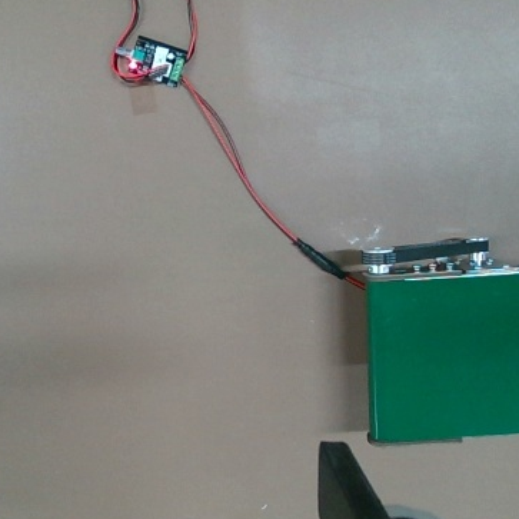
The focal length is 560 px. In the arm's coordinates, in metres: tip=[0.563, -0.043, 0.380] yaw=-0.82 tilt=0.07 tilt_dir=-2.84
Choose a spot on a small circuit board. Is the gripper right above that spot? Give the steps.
Small circuit board: pixel (162, 59)
Where the gripper would land: (194, 253)
Error right in the image ≈ -0.027 m
Error up in the image ≈ 0.184 m
Image right, in the arm's axes = (cos(yaw), sin(yaw)) = (cos(-0.82), sin(-0.82)) = (0.682, -0.731)
Image up, in the arm's axes = (-sin(yaw), cos(yaw)) = (0.731, 0.682)
Move = error right × image right + error up × image up = -0.027 × (0.682, -0.731) + 0.184 × (0.731, 0.682) = (0.116, 0.145) m
Goal = tip + move = (0.563, -0.043) + (0.116, 0.145) = (0.679, 0.102) m
Length of the move = √(0.116² + 0.145²) = 0.186 m
Lined up (within 0.02 m)? 0.186 ≥ 0.02, so no
